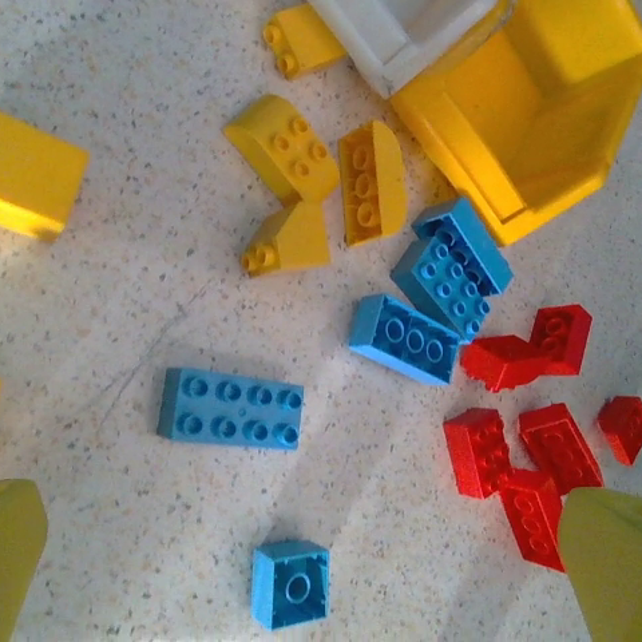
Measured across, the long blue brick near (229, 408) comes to 31 mm.
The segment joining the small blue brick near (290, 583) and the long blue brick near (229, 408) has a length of 88 mm.
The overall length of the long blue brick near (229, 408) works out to 65 mm.
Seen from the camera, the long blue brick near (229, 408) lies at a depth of 233 mm.
